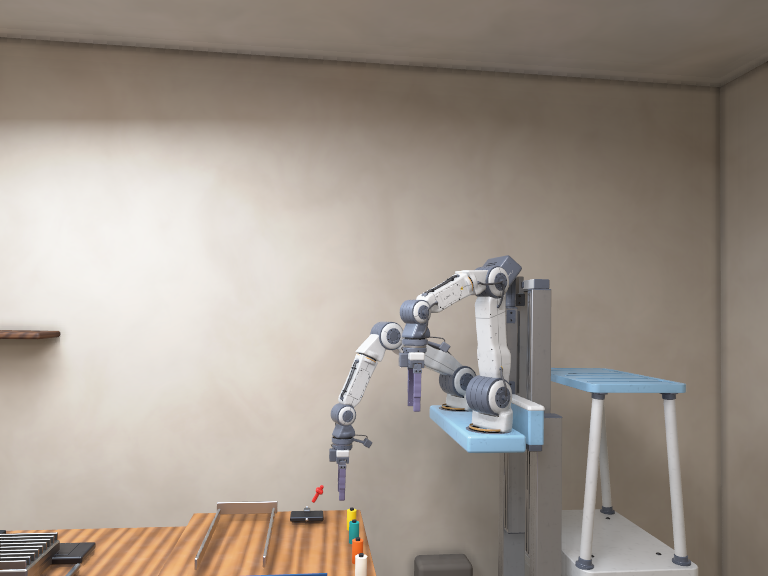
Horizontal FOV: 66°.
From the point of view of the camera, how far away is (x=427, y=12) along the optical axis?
2054 millimetres

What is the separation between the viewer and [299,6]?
6.659ft

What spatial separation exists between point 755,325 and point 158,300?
2410 mm

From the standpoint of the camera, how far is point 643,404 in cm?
256.9

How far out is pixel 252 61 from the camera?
2419 mm

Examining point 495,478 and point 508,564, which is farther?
point 495,478

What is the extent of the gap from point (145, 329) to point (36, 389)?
1.503ft

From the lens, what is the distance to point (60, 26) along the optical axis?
2.21m

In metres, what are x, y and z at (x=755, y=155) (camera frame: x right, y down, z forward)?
(1.531, -0.546, 2.444)

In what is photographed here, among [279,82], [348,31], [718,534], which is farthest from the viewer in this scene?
[718,534]

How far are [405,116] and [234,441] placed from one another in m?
1.50

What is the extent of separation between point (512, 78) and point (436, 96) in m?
0.35

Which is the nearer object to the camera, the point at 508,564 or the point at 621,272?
the point at 508,564

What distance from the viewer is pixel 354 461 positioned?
7.902 ft

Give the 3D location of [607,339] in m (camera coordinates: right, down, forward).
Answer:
(0.965, 0.222, 2.560)

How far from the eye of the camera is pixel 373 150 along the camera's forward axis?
246.6 centimetres

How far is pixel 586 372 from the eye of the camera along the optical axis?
6.836 feet

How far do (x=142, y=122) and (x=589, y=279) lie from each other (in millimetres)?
1959

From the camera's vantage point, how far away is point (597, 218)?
101.38 inches

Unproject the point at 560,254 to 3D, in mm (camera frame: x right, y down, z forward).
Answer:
(758, -144, 2548)

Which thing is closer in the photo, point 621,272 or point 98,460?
point 98,460

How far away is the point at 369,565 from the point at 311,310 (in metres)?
1.13

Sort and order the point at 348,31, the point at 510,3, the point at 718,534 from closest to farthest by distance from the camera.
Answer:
the point at 510,3 < the point at 348,31 < the point at 718,534
